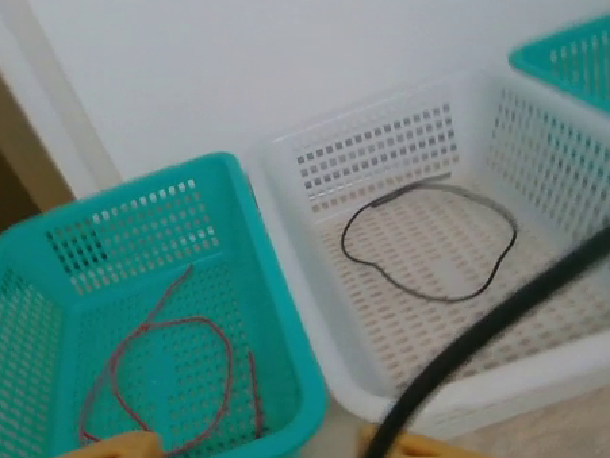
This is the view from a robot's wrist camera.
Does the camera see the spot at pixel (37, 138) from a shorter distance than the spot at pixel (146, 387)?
nope

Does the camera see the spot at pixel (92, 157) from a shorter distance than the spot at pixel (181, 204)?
nope

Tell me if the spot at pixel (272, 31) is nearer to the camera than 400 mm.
nope

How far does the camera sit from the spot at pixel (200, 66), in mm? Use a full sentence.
The spot at pixel (200, 66) sits 601 mm from the camera.

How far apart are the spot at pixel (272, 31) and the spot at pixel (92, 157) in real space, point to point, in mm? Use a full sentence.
The Euclidean distance from the spot at pixel (272, 31) to the spot at pixel (92, 157) measures 261 mm.

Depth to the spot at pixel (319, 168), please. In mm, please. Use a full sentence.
Seen from the camera, the spot at pixel (319, 168) lies at a depth of 555 mm.

